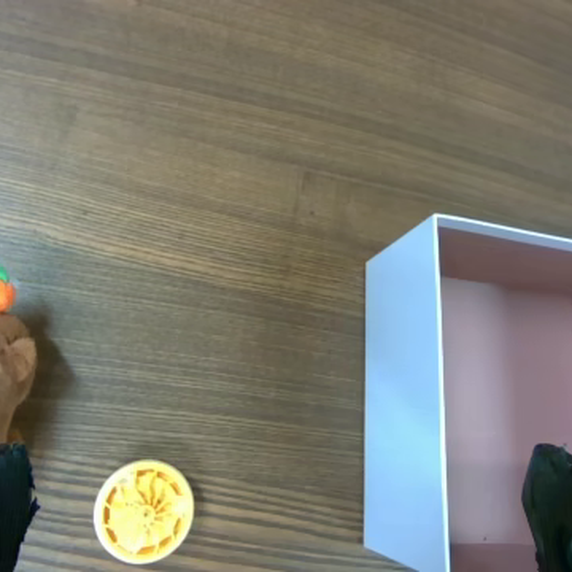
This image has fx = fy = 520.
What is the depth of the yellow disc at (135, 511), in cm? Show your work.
Real size ~ 5.1 cm
Endpoints: (94, 511), (193, 511)
Size in pixels = 193 - 94 = 99 px
Depth = focal length * real size / size in pixels = 520 * 5.1 / 99 = 26.8 cm
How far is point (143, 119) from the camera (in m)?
0.360
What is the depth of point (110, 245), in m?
0.329
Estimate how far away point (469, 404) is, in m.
0.369
